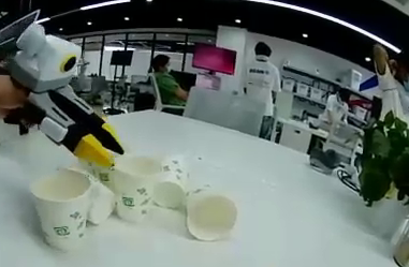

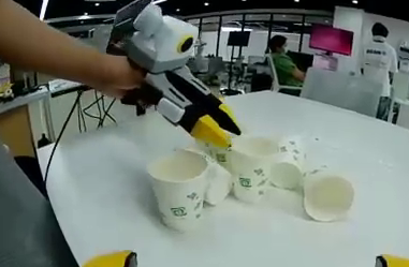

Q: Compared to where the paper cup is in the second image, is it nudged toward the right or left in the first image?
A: Left.
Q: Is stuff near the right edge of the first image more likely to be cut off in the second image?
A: Yes.
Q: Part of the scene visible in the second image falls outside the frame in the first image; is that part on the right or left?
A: Left.
